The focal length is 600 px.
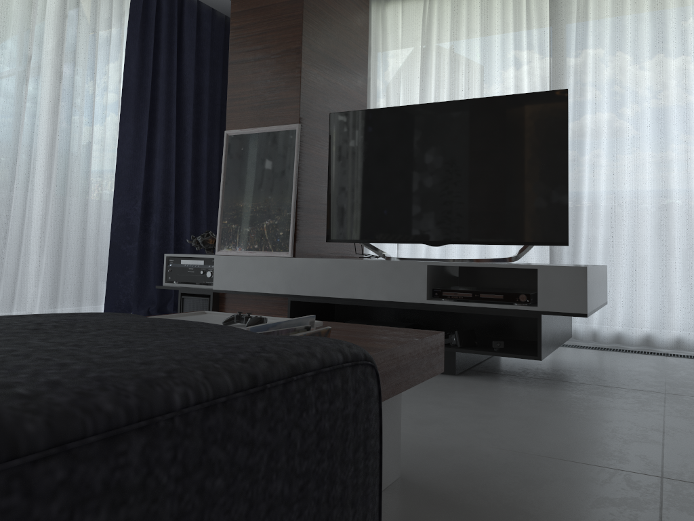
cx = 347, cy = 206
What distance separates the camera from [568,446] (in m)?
1.70

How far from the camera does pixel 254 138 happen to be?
329cm

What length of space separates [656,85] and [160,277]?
3.66 metres

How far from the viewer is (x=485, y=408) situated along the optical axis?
212 cm

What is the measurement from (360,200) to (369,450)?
9.53ft

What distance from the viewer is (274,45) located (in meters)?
3.29

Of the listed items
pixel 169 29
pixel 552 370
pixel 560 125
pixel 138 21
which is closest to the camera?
pixel 560 125

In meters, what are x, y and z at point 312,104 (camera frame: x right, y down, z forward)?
(-0.19, -0.56, 3.28)

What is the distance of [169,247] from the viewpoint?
14.9 ft

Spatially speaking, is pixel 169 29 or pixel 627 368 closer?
pixel 627 368

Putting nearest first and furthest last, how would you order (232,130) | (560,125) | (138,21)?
(560,125)
(232,130)
(138,21)

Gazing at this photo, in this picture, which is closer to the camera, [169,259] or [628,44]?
[169,259]

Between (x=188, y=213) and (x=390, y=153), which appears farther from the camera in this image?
(x=188, y=213)

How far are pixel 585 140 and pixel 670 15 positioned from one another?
91 centimetres

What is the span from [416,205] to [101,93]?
8.01 ft

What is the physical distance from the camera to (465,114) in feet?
9.50

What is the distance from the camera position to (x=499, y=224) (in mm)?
2773

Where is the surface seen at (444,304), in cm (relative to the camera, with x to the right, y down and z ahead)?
(43, 43, 266)

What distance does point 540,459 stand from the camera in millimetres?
1589

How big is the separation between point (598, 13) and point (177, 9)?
312cm

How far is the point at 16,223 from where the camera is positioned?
11.7ft

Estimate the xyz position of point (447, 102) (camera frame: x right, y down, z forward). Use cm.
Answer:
(49, -52, 294)

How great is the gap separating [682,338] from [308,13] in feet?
9.44
